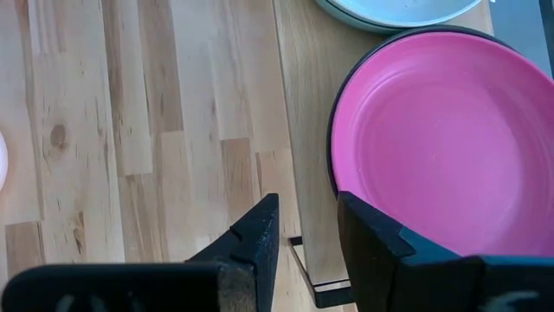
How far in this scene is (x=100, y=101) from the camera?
35.7cm

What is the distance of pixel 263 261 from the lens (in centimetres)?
6.7

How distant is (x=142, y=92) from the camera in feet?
1.194

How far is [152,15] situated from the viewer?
0.373 m

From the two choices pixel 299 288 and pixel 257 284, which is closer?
pixel 257 284

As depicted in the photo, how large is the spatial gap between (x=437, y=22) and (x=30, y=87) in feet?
1.508

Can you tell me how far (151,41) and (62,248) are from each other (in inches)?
11.17

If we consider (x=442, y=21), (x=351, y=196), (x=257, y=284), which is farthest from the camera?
(x=442, y=21)

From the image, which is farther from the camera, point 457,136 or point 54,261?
point 54,261

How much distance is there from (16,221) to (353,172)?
40.2 cm

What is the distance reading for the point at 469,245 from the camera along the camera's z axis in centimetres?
21.6

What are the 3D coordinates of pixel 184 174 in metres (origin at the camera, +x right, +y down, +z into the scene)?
(-0.126, 0.023, 0.362)

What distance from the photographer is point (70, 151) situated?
0.349m

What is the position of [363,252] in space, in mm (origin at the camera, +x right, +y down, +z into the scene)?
(23, 27, 78)

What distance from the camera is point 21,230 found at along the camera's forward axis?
0.336m

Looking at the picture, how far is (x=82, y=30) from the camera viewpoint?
1.185 ft

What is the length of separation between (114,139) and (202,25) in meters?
0.191

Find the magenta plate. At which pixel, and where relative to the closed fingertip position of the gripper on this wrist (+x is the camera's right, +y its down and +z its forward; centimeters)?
(433,138), offset (11.1, -3.3, 11.6)
